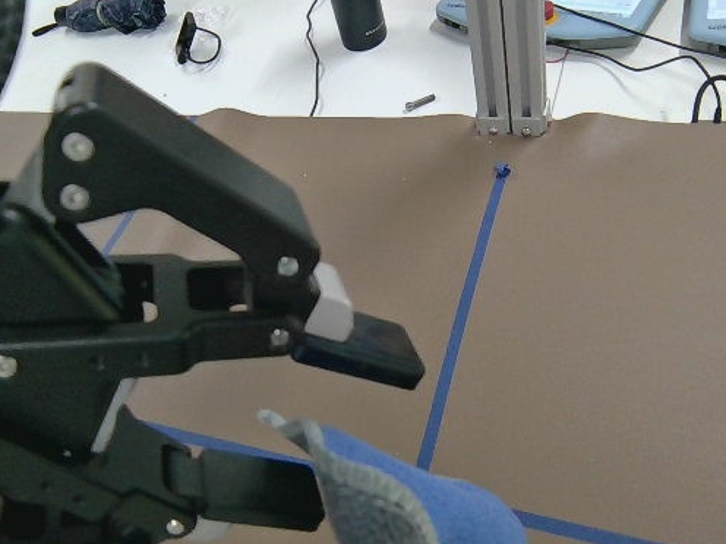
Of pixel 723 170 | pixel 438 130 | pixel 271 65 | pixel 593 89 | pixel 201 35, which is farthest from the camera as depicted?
pixel 201 35

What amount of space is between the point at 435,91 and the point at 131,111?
815 millimetres

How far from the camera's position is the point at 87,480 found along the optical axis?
0.190 meters

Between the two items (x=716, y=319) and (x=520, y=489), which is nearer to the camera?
(x=520, y=489)

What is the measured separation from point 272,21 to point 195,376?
775 millimetres

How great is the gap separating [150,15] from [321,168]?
70.5 centimetres

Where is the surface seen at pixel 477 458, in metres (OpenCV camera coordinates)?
(0.082, 0.134, 0.484)

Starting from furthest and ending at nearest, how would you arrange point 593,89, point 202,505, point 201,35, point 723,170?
point 201,35
point 593,89
point 723,170
point 202,505

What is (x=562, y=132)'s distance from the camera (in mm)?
673

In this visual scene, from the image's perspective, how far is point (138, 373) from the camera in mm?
179

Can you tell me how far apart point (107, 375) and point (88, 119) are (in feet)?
0.221

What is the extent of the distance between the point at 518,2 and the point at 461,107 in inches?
12.96

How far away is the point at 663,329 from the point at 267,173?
1.375 ft

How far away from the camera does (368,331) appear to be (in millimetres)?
212

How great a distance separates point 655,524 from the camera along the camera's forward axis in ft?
1.411

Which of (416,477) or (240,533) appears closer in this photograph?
(416,477)

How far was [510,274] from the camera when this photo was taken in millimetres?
580

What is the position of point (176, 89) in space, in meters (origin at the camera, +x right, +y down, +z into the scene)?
(-0.302, -0.295, 1.096)

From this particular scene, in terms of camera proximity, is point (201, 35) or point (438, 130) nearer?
point (438, 130)

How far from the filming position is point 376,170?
70.4cm

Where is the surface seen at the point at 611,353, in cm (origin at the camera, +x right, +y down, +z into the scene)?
(18.6, 6.1, 51.2)

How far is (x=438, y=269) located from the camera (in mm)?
602

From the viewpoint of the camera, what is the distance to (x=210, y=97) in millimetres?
1059
